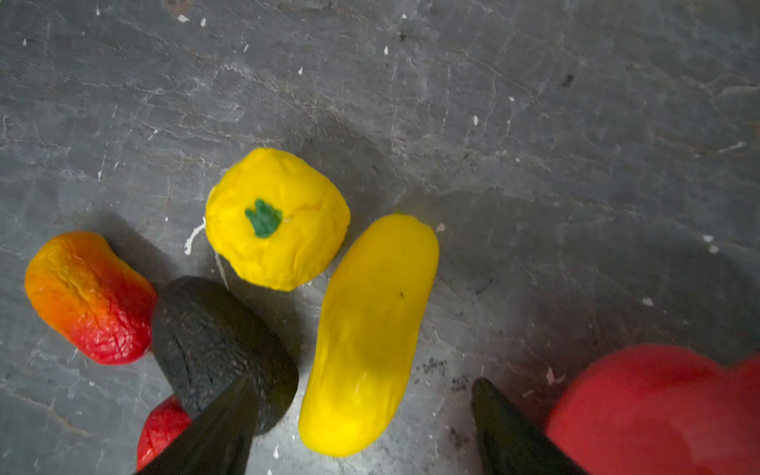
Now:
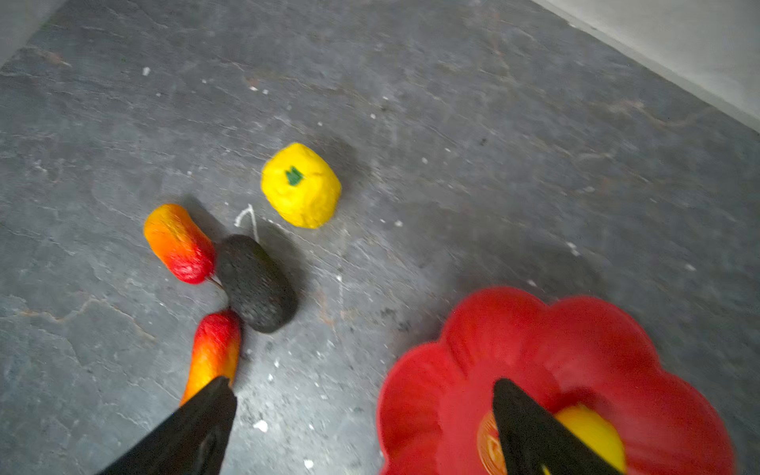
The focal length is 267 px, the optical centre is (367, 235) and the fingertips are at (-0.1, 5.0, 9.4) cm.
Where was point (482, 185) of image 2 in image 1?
[569, 154]
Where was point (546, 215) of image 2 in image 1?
[670, 194]
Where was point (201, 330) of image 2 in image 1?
[146, 441]
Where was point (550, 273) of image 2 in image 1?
[675, 285]
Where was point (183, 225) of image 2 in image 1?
[90, 272]
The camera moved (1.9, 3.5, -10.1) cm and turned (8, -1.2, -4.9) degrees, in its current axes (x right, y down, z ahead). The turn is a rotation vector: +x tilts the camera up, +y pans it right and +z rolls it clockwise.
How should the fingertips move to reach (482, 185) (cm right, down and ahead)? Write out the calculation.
In image 1: (569, 154)
Lens distortion: small
Without the rotation = (569, 154) rotated by (-8, 1.2, 4.9) degrees = (577, 210)
Disparity in x = 577 - 482 = 95 px
Pixels from centre = 577 - 367 = 210 px
Depth = (focal length * move right - pixels from centre * move ahead) / disparity = (267 * 1.9 - 210 * (-10.1)) / 95 = (507.3 - (-2121)) / 95 = 2628.3 / 95 = 27.7 cm
Right of the camera ~ 12.0 cm
Down from the camera ~ -4.8 cm
Offset = (right, down, depth) - fingertips = (12.0, -4.8, 27.7) - (-0.1, 5.0, 9.4) = (12.1, -9.8, 18.3) cm
Would closing now pinch that exact spot? no
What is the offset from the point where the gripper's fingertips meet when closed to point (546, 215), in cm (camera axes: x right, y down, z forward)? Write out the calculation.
In image 1: (670, 194)
Lens distortion: small
Without the rotation = (670, 194) rotated by (-8, 1.2, 4.9) degrees = (682, 258)
Disparity in x = 682 - 546 = 136 px
Pixels from centre = 682 - 367 = 315 px
Depth = (focal length * move right - pixels from centre * move ahead) / disparity = (267 * 1.9 - 315 * (-10.1)) / 136 = (507.3 - (-3181.5)) / 136 = 3688.8 / 136 = 27.1 cm
Right of the camera ~ 18.3 cm
Down from the camera ~ -1.8 cm
Offset = (right, down, depth) - fingertips = (18.3, -1.8, 27.1) - (-0.1, 5.0, 9.4) = (18.4, -6.8, 17.7) cm
Would closing now pinch that exact spot? no
